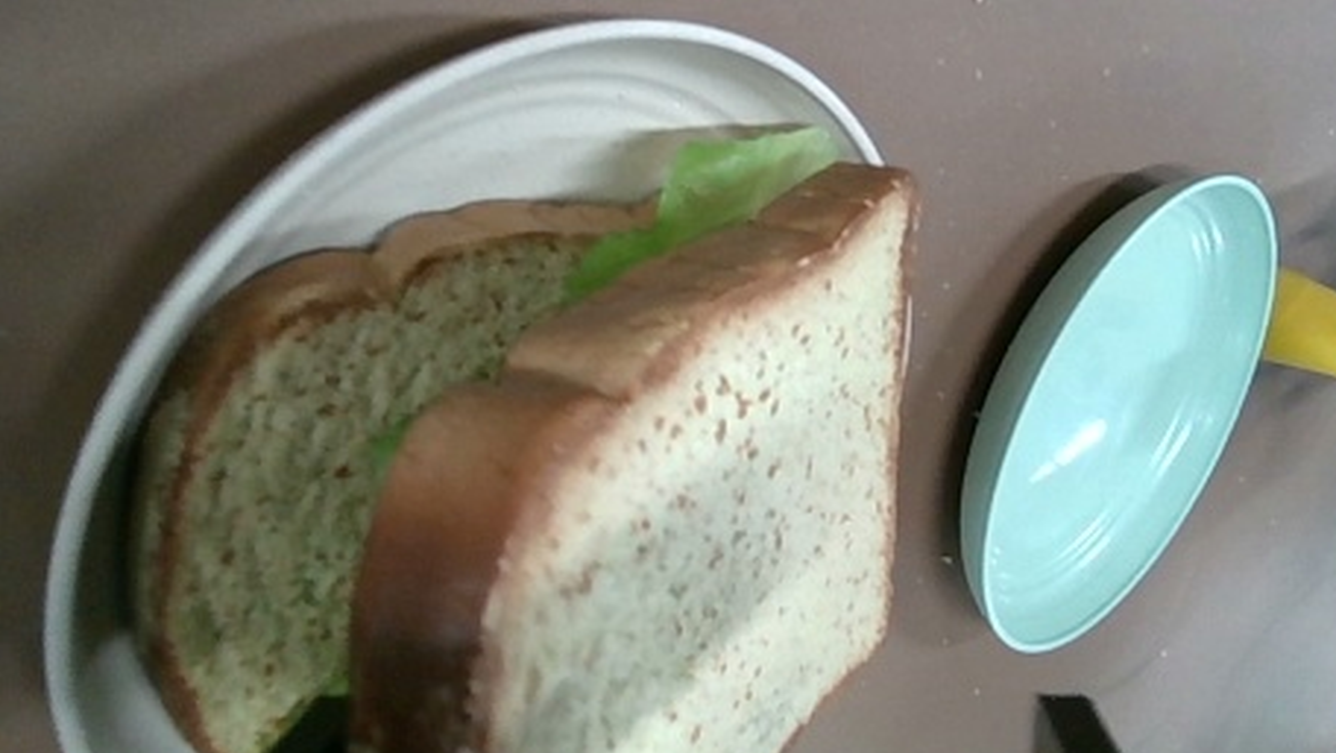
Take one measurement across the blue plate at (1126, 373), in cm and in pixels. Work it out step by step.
True span ≈ 19.5 cm
Opposite edges: (997, 635), (1227, 176)
Span in pixels = √((1227 - 997)² + (635 - 176)²) = 513 px
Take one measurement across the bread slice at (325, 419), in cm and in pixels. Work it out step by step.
True span ≈ 9.6 cm
Opposite edges: (156, 682), (461, 209)
Span in pixels = √((461 - 156)² + (682 - 209)²) = 563 px
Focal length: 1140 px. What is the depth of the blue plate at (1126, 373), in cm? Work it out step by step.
Depth = focal length · true span / span in pixels = 1140 · 19.5 / 513 = 43.3 cm
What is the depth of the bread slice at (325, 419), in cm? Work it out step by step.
Depth = focal length · true span / span in pixels = 1140 · 9.6 / 563 = 19.4 cm
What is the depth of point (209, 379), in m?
0.18
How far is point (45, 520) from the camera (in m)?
0.19
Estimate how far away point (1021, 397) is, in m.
0.38
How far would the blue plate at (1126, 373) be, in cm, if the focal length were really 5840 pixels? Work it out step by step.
Depth = focal length · true span / span in pixels = 5840 · 19.5 / 513 = 222.0 cm
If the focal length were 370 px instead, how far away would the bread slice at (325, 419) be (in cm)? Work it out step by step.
Depth = focal length · true span / span in pixels = 370 · 9.6 / 563 = 6.3 cm
